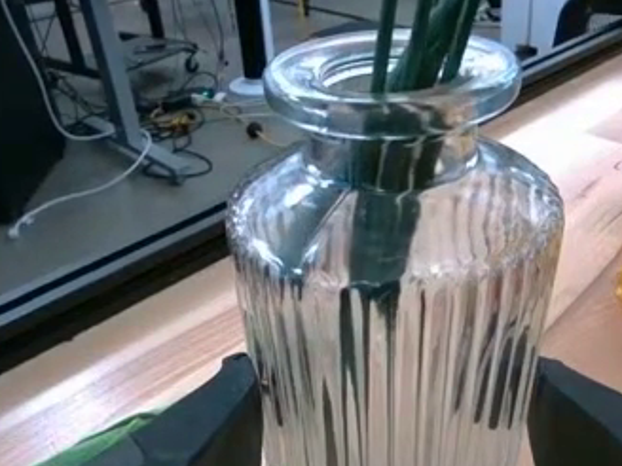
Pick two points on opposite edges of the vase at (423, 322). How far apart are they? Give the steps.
Real size ≈ 4.4 cm
Endpoints: (245, 322), (543, 322)
Size in pixels = 543 - 245 = 298 px
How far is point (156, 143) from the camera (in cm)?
247.4
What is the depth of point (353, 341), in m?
0.082
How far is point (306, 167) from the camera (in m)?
0.084
